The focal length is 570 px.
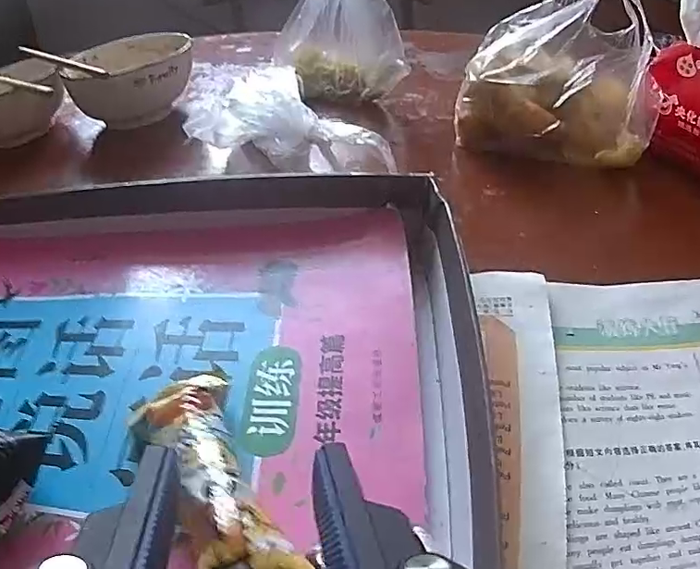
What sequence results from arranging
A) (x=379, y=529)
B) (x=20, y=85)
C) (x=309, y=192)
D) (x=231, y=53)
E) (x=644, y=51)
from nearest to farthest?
(x=379, y=529) < (x=309, y=192) < (x=644, y=51) < (x=20, y=85) < (x=231, y=53)

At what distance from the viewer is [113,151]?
0.41 m

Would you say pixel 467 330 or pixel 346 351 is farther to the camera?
pixel 346 351

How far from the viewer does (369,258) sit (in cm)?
26.1

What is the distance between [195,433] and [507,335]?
14.2 cm

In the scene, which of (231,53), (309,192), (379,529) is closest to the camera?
(379,529)

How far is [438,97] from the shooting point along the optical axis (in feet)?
1.52

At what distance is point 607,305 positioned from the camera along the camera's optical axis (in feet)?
0.85

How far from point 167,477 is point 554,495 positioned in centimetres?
14.2

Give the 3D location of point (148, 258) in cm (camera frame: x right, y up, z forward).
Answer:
(-10.1, 1.4, 27.4)

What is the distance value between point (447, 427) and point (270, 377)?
0.234 ft

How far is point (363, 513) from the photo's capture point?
95 mm

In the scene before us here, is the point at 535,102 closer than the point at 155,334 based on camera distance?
No

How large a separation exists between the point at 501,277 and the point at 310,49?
0.28 m

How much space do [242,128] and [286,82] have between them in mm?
41

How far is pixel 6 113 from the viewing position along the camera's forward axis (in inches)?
15.74

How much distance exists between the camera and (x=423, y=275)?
0.823 ft

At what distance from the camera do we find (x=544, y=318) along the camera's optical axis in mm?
247

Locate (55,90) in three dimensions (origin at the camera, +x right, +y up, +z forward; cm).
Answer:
(-24.6, 17.3, 42.2)

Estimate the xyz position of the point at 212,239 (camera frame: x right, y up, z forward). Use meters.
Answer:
(-0.069, 0.023, 0.282)

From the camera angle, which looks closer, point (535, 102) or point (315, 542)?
point (315, 542)

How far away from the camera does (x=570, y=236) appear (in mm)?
306

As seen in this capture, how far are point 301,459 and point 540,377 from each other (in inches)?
4.09
